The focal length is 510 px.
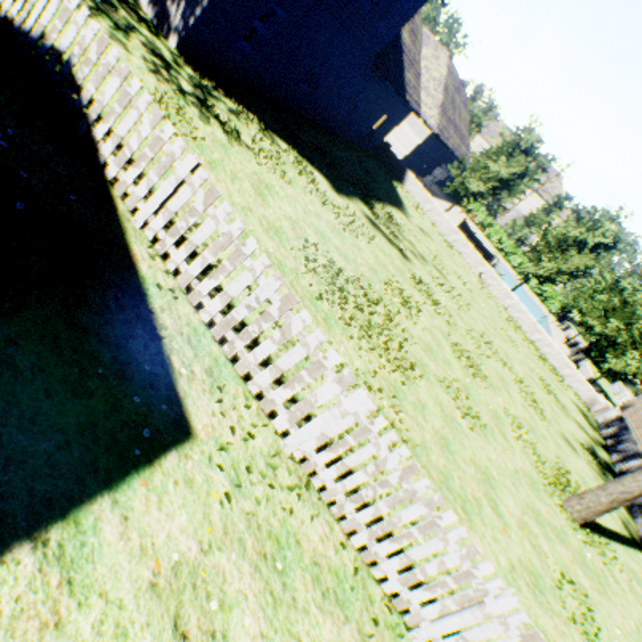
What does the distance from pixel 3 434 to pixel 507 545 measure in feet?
29.7

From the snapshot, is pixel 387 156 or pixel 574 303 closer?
pixel 387 156

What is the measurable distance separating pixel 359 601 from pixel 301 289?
546cm

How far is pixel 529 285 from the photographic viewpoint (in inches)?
2426

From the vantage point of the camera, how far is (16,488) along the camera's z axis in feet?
11.5

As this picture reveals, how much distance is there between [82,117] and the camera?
670 centimetres

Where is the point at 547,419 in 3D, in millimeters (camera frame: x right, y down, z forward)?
(8135, 3538, 20311)

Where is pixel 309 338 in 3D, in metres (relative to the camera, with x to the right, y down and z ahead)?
(-0.16, 0.19, 5.98)

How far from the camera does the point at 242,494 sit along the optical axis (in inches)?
209

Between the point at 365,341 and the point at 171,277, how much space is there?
16.9 feet

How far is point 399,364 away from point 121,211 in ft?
22.9

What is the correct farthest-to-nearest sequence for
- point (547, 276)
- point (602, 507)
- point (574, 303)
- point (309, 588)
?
point (574, 303) → point (547, 276) → point (602, 507) → point (309, 588)

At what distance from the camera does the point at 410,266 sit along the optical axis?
18878 millimetres

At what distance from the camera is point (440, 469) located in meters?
9.72

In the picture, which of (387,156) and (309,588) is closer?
(309,588)

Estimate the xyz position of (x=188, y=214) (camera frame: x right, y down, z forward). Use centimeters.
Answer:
(-171, -138, 630)

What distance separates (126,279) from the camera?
582 centimetres

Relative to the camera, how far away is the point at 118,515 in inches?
159

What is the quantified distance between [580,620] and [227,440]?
8.62 m

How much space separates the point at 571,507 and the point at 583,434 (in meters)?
11.6

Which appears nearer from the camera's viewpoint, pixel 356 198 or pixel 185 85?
pixel 185 85

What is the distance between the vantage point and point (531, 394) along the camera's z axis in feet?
68.6

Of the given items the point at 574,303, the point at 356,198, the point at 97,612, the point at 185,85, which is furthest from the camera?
the point at 574,303
